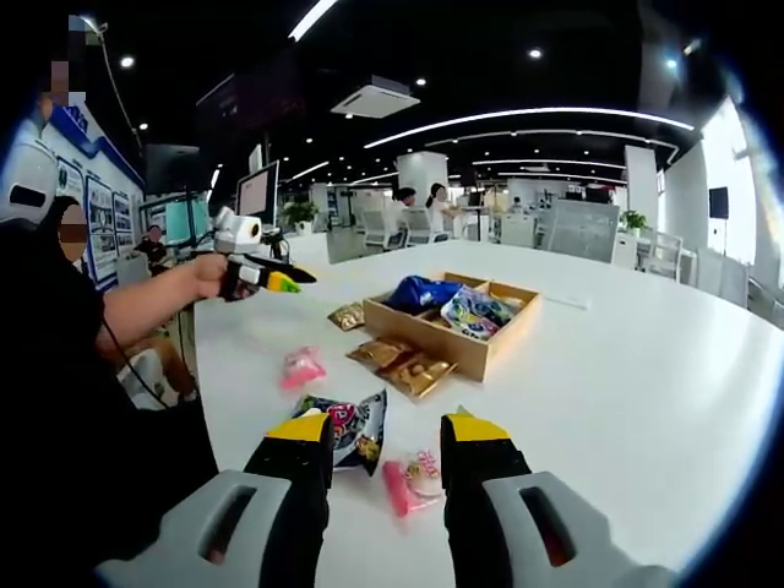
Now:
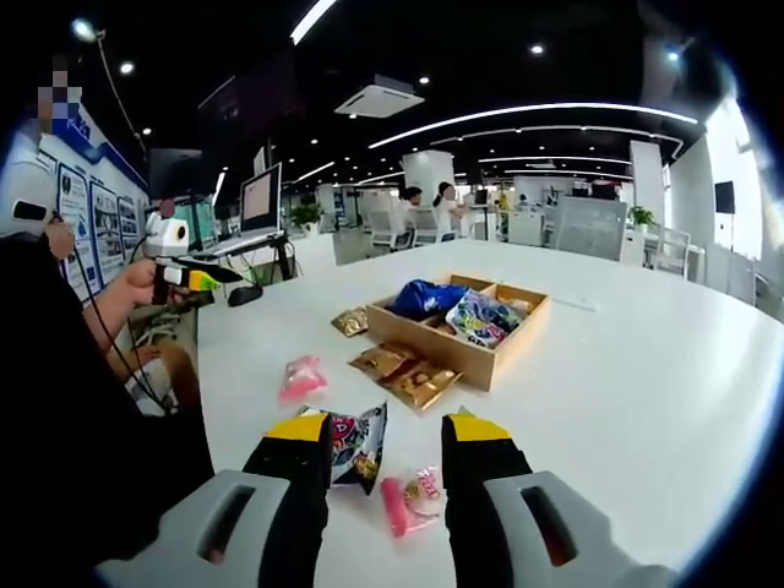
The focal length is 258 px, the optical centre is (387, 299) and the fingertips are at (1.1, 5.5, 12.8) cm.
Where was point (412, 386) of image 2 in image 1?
[408, 376]
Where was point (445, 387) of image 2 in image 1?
[440, 377]
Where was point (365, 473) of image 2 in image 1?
[367, 455]
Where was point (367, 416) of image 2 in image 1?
[367, 402]
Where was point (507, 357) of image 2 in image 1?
[500, 349]
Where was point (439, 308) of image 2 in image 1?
[434, 302]
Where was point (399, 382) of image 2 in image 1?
[397, 372]
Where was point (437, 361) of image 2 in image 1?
[433, 353]
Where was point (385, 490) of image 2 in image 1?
[386, 473]
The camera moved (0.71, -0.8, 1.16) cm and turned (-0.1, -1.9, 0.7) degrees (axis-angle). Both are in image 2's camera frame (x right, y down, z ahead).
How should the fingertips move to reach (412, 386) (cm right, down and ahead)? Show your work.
Match in image 1: (408, 376)
Lens distortion: too large to triangulate
Depth by eye ≈ 24.4 cm
Right of the camera ≈ 2.4 cm
Down from the camera ≈ 8.6 cm
Offset = (right, down, depth) − fingertips = (2.4, 8.6, 24.4) − (1.1, 5.5, 12.8) = (1.3, 3.1, 11.6) cm
If I closed now, would that point be between the fingertips? no
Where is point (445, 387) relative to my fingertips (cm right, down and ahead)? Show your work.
Match in image 1: (440, 377)
Lens distortion: too large to triangulate
Depth by eye ≈ 23.5 cm
Right of the camera ≈ 5.6 cm
Down from the camera ≈ 8.6 cm
Offset = (right, down, depth) − fingertips = (5.6, 8.6, 23.5) − (1.1, 5.5, 12.8) = (4.5, 3.1, 10.7) cm
If I closed now, would that point be between the fingertips? no
